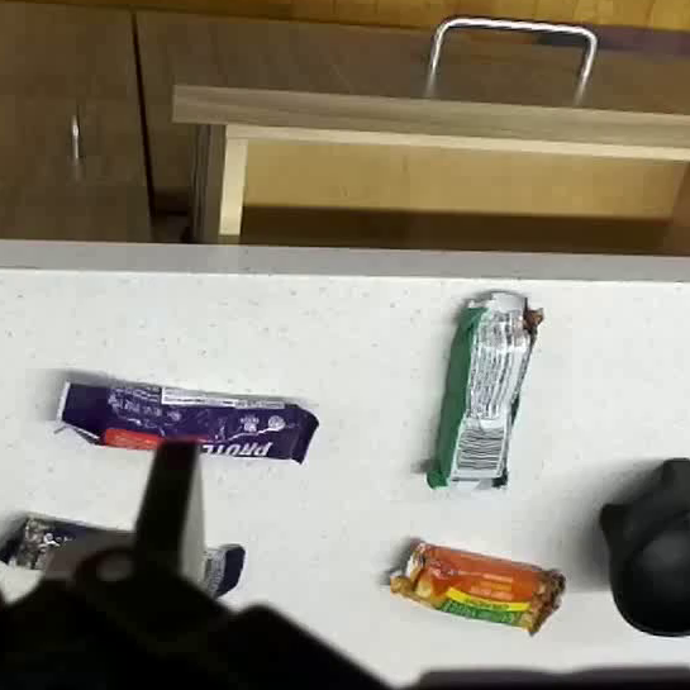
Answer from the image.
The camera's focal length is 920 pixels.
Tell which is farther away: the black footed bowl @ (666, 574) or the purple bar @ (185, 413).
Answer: The black footed bowl.
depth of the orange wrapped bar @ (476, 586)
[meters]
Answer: 0.631 m.
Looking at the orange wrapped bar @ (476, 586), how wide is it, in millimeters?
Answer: 46 mm.
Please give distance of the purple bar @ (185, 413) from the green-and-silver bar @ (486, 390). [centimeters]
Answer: 17.4 cm.
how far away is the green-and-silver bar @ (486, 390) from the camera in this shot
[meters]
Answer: 0.535 m.
